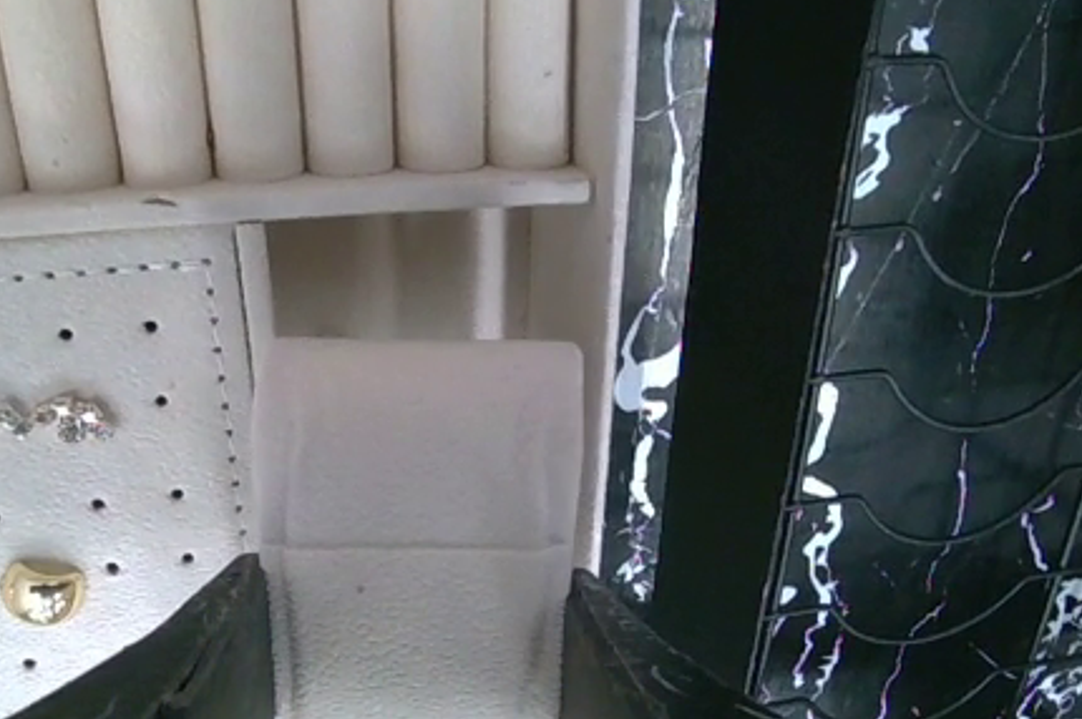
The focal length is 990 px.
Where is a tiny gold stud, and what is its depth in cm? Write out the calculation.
Pixel: (44, 594)
Endpoints: (1, 593), (84, 593)
Span in the image = 84 - 1 = 83 px
Real span ≈ 1.3 cm
Distance = focal length * real span / span in the image = 990 * 1.3 / 83 = 15.5 cm
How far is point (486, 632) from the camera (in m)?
0.13
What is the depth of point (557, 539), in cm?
13.0
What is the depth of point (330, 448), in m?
0.13
